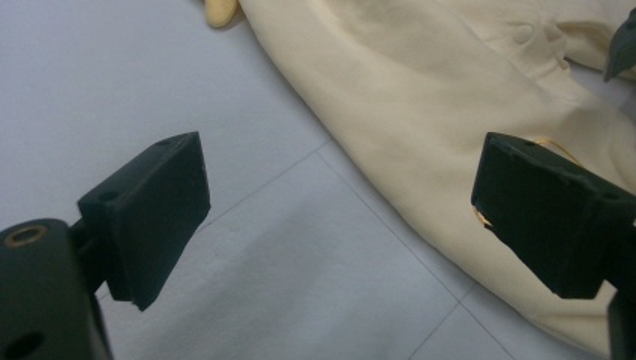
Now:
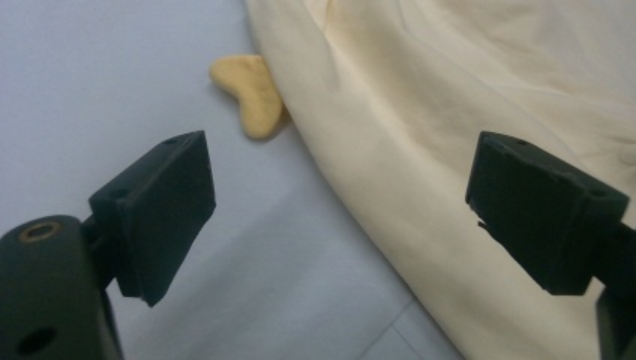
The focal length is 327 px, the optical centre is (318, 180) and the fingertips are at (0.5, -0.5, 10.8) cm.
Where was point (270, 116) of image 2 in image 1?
[227, 9]
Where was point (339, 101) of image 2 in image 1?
out of view
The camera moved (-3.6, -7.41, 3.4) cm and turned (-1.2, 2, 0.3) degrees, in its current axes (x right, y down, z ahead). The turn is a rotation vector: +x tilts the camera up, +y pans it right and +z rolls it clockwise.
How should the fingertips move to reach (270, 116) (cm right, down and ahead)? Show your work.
In image 1: (227, 9)
Lens distortion: small
Corrected for the turn = (227, 9) rotated by (1.2, -2, -0.3) degrees = (213, -1)
Parallax in y = -1 − 116 = -117 px
Pixels from centre = -1 − 180 = -181 px
Depth = (focal length × move down − pixels from centre × move ahead) / parallax = (327 × (-7.41) − (-181) × 3.4) / (-117) = (-2423.07 − (-615.4)) / (-117) = -1807.67 / (-117) = 15.5 cm
Right of the camera = (x − centre x) × depth / focal length = (270 − 318) × 15.5 / 327 = -2.3 cm
Down from the camera = (y − centre y) × depth / focal length = (116 − 180) × 15.5 / 327 = -3.0 cm
Offset = (right, down, depth) − fingertips = (-2.3, -3.0, 15.5) − (0.5, -0.5, 10.8) = (-2.8, -2.5, 4.7) cm
Between the fingers? no
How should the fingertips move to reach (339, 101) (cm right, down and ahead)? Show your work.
In image 1: out of view, so can't triangulate
Estimated depth ≈ 15.1 cm
Right of the camera = (x − centre x) × depth / focal length = (339 − 318) × 15.1 / 327 = 1.0 cm
Down from the camera = (y − centre y) × depth / focal length = (101 − 180) × 15.1 / 327 = -3.6 cm
Offset = (right, down, depth) − fingertips = (1.0, -3.6, 15.1) − (0.5, -0.5, 10.8) = (0.5, -3.1, 4.3) cm
Between the fingers? no
